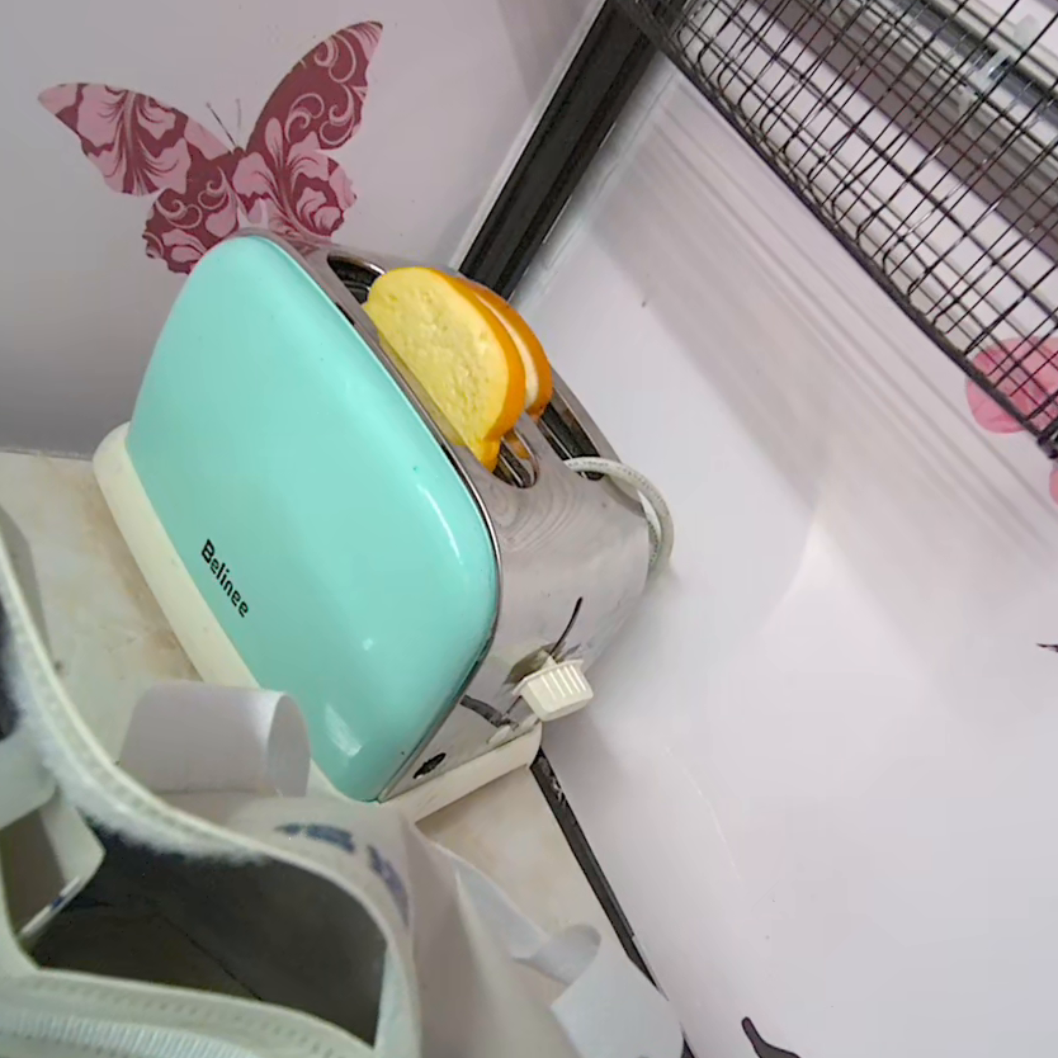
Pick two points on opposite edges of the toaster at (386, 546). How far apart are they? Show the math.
Actual size ≈ 27.1 cm
Edge pixels: (141, 388), (584, 674)
Size in the image = √((584 − 141)² + (674 − 388)²) = 527 px
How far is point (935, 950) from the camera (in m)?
0.431
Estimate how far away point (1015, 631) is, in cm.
40.1
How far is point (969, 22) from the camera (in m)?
0.383
